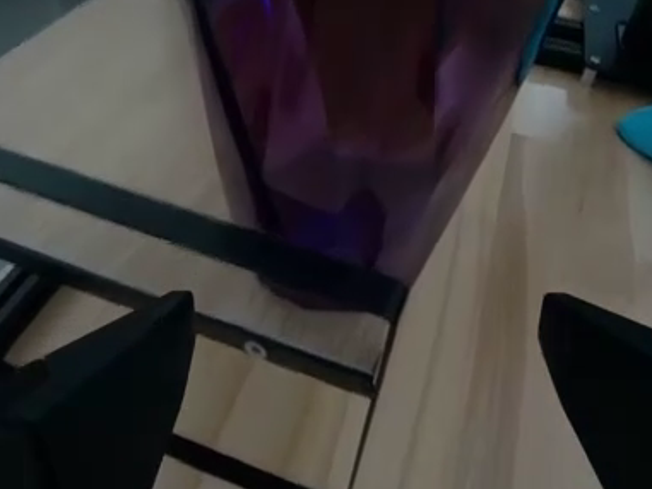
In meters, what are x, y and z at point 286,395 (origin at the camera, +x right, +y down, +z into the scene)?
(-0.021, 0.080, 0.295)

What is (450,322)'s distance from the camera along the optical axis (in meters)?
0.330

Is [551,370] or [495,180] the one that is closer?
[551,370]

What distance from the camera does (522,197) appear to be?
403mm

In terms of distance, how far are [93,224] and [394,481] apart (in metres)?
0.186

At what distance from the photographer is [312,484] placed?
0.266 m

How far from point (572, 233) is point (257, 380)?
237 millimetres

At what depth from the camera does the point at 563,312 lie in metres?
0.098

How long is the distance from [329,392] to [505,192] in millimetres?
206

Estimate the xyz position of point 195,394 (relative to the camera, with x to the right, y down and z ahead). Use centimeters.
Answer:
(-6.8, 7.9, 29.3)

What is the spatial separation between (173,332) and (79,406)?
0.029 meters

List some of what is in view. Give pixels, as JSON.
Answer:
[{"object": "tumbler", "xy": [360, 69]}]

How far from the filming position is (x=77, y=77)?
0.231 m

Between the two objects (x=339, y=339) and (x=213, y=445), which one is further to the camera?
(x=213, y=445)

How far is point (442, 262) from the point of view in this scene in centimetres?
35.9

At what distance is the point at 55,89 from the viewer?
0.225 metres

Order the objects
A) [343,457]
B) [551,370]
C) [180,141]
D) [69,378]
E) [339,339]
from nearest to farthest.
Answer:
[69,378], [551,370], [339,339], [180,141], [343,457]

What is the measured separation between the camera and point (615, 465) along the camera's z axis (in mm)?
86
